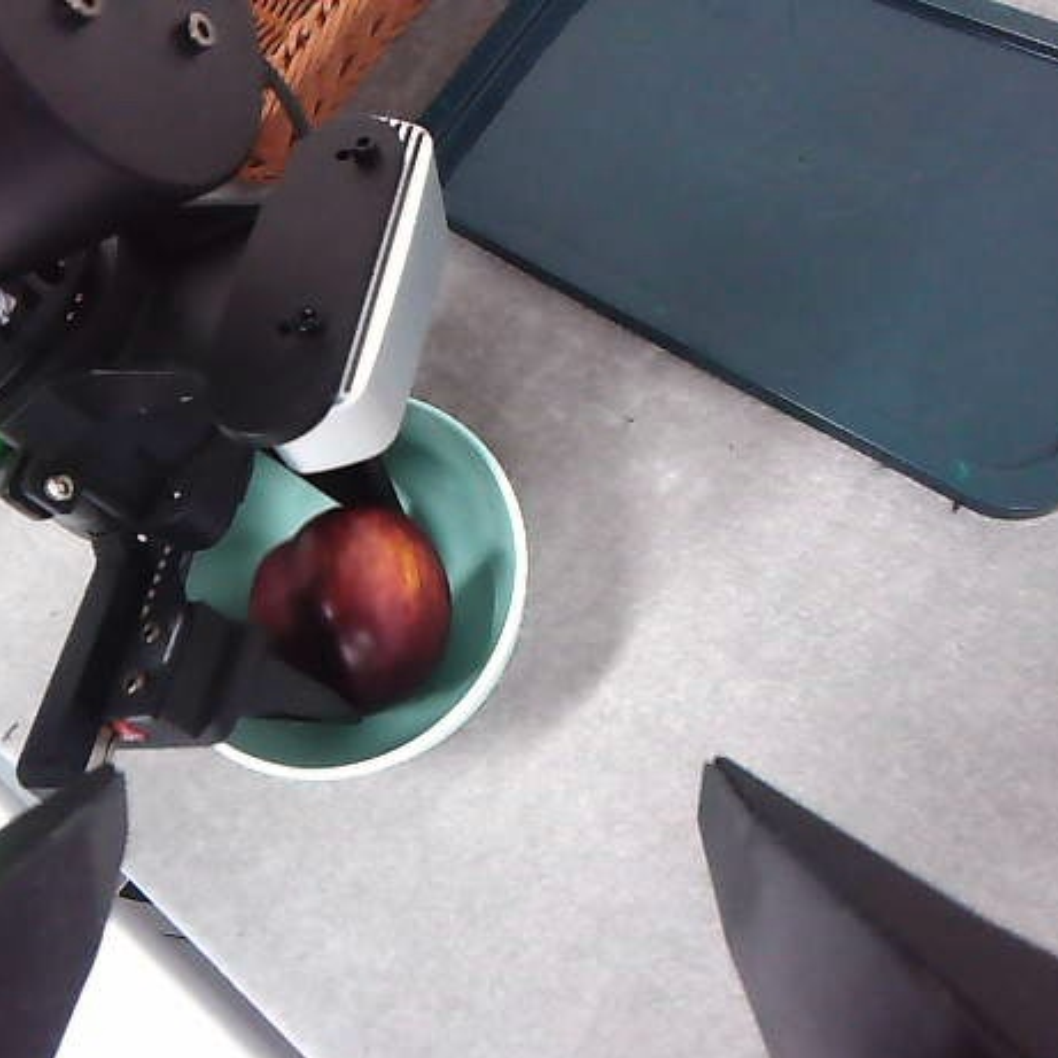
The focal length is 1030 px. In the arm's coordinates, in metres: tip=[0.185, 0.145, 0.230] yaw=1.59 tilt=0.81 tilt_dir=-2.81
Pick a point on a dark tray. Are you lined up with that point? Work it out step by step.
Dark tray: pixel (857, 205)
Spot straight below the gripper: (621, 902)
Offset right in the image: about 0.094 m
Offset up in the image: about 0.224 m
Image right, in the arm's axes = (cos(yaw), sin(yaw)) = (cos(1.59), sin(1.59)) = (-0.019, 1.000)
Image up, in the arm's axes = (-sin(yaw), cos(yaw)) = (-1.000, -0.019)
Move = offset right * image right + offset up * image up = 0.094 * (-0.019, 1.000) + 0.224 * (-1.000, -0.019) = (-0.226, 0.090) m
Goal = tip + move = (0.185, 0.145) + (-0.226, 0.090) = (-0.041, 0.235) m
Length of the move = sqrt((-0.226)^2 + 0.090^2) = 0.243 m
Lined up (within 0.02 m)? 0.243 >= 0.02, so no
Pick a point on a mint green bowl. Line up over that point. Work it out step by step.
Mint green bowl: pixel (453, 487)
Spot straight below the gripper: (621, 902)
Offset right in the image: about -0.039 m
Offset up in the image: about 0.120 m
Image right, in the arm's axes = (cos(yaw), sin(yaw)) = (cos(1.59), sin(1.59)) = (-0.019, 1.000)
Image up, in the arm's axes = (-sin(yaw), cos(yaw)) = (-1.000, -0.019)
Move = offset right * image right + offset up * image up = -0.039 * (-0.019, 1.000) + 0.120 * (-1.000, -0.019) = (-0.119, -0.041) m
Goal = tip + move = (0.185, 0.145) + (-0.119, -0.041) = (0.066, 0.104) m
Length of the move = sqrt((-0.119)^2 + (-0.041)^2) = 0.126 m
Lined up before the move (within 0.02 m)? 0.126 >= 0.02, so no
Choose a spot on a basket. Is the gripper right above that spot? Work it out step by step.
Basket: pixel (320, 44)
Spot straight below the gripper: (621, 902)
Offset right in the image: about -0.078 m
Offset up in the image: about 0.279 m
Image right, in the arm's axes = (cos(yaw), sin(yaw)) = (cos(1.59), sin(1.59)) = (-0.019, 1.000)
Image up, in the arm's axes = (-sin(yaw), cos(yaw)) = (-1.000, -0.019)
Move = offset right * image right + offset up * image up = -0.078 * (-0.019, 1.000) + 0.279 * (-1.000, -0.019) = (-0.278, -0.083) m
Goal = tip + move = (0.185, 0.145) + (-0.278, -0.083) = (-0.093, 0.062) m
Length of the move = sqrt((-0.278)^2 + (-0.083)^2) = 0.290 m
Lined up (within 0.02 m)? 0.290 >= 0.02, so no
